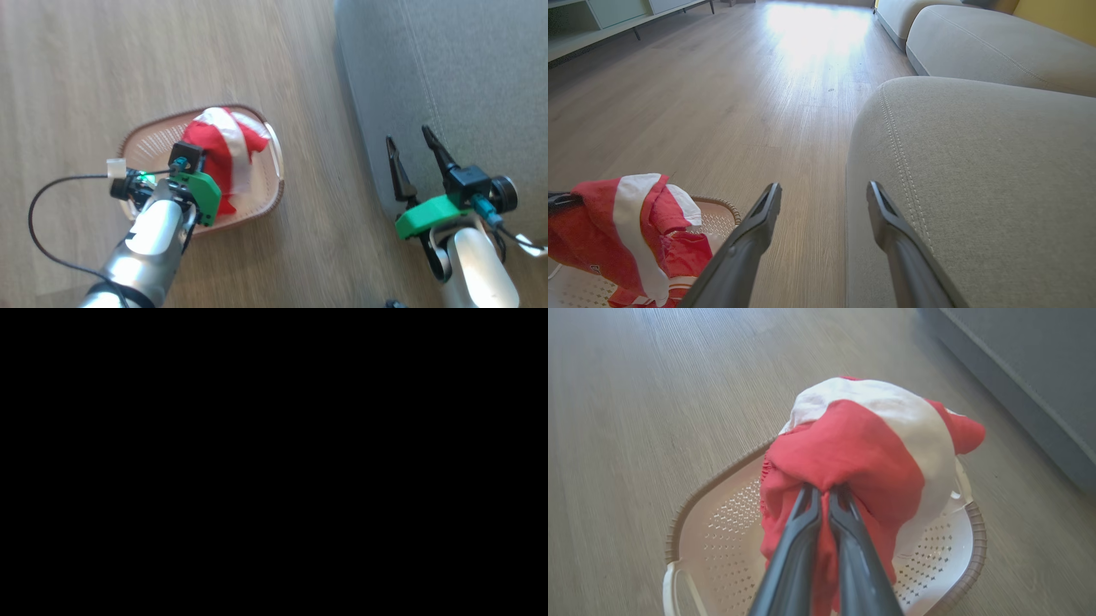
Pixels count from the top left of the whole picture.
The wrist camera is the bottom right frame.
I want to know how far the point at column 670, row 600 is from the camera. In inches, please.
Roughly 9.1 inches from the viewpoint.
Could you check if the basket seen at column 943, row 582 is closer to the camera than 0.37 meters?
yes
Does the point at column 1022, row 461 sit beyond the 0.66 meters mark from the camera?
no
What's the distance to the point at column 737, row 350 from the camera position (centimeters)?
Around 55.3 centimeters.
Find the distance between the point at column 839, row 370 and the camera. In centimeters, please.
Its depth is about 51.7 centimeters.
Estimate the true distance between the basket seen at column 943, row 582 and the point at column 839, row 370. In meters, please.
Just about 0.430 meters.
